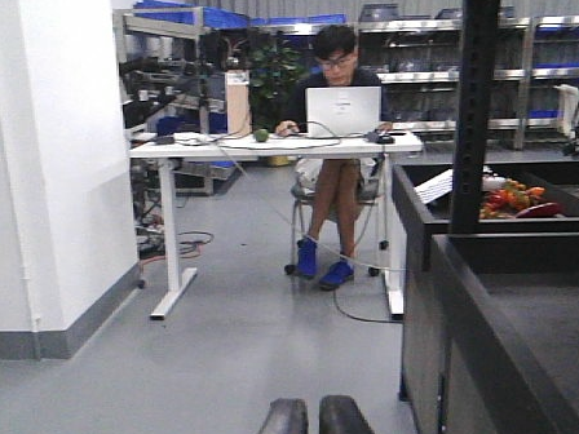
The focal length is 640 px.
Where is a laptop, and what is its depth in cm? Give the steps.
Position in the image: (344, 111)
Opposite edges: (306, 112), (380, 112)
Apparent size = 380 - 306 = 74 px
Actual size: about 32.6 cm
Depth = focal length * actual size / apparent size = 640 * 32.6 / 74 = 281.9 cm
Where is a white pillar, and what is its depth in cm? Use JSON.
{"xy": [52, 165], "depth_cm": 239.3}
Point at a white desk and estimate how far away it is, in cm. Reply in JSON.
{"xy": [272, 144], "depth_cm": 273.5}
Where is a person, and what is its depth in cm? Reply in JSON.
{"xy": [335, 74], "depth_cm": 319.8}
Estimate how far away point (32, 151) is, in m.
2.288
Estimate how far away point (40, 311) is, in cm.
246.1
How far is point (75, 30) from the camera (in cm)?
261.5
